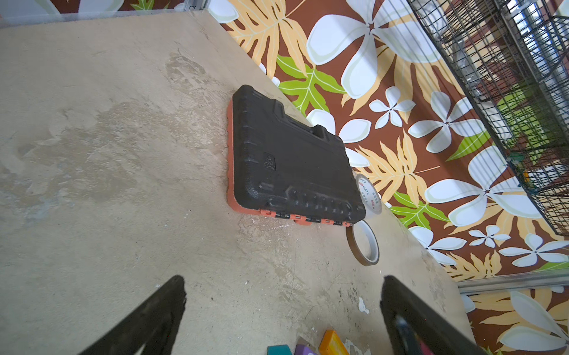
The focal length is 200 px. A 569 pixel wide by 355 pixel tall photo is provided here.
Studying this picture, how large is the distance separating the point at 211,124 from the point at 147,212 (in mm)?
155

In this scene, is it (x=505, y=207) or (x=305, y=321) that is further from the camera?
(x=505, y=207)

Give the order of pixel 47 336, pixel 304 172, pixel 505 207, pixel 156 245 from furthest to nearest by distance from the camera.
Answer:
pixel 505 207, pixel 304 172, pixel 156 245, pixel 47 336

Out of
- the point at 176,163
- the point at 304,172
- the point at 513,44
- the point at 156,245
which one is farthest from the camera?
the point at 513,44

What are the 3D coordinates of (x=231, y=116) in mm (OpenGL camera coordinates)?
(-81, 84, -307)

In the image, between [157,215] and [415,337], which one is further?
[157,215]

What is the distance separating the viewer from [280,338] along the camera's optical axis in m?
0.235

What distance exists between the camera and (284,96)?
0.509 m

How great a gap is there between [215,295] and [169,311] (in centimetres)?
14.7

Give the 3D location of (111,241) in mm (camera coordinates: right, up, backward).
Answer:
(-153, -55, -177)

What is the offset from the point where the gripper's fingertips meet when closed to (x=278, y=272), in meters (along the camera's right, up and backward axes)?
(-0.007, -0.073, -0.177)

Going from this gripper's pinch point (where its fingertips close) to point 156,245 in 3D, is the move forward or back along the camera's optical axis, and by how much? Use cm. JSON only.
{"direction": "forward", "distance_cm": 10.3}

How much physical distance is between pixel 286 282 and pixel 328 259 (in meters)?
0.104

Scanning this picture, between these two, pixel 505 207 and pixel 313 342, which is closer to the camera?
pixel 313 342

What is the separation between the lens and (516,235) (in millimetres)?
586

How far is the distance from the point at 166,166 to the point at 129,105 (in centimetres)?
8.2

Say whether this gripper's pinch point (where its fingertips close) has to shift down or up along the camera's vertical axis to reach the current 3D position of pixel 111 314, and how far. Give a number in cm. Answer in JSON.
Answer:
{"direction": "down", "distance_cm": 5.3}

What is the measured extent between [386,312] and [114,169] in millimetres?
253

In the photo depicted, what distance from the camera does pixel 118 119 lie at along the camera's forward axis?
22.6cm

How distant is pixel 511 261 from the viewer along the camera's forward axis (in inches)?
25.28

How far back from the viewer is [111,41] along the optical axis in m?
0.263

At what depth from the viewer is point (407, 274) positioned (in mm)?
508

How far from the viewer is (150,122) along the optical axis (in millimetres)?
249

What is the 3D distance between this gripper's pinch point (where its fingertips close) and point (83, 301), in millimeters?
167

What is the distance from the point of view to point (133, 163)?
0.708ft

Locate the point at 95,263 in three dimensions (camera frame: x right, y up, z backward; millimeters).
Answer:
(-155, -68, -165)

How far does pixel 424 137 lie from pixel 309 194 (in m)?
0.403
